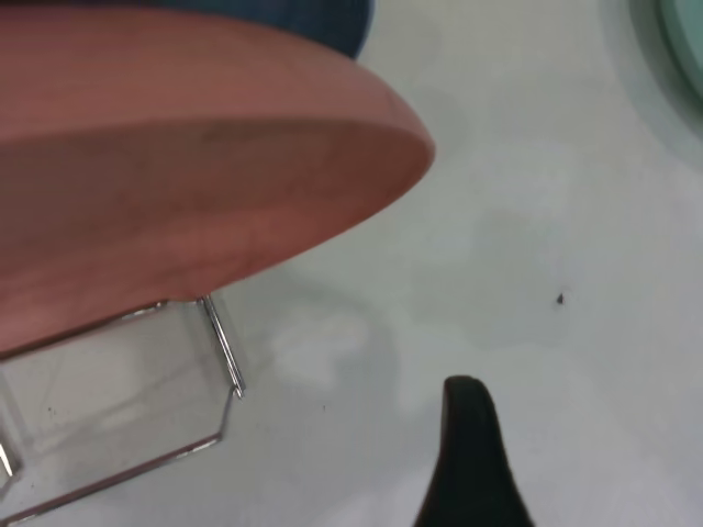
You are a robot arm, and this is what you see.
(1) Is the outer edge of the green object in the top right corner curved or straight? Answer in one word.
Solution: Curved
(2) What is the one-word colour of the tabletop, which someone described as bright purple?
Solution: White
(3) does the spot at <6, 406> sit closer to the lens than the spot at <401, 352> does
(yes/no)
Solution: yes
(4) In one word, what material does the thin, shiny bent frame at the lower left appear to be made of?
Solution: Metal
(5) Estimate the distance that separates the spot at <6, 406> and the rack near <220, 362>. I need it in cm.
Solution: 7.7 centimetres
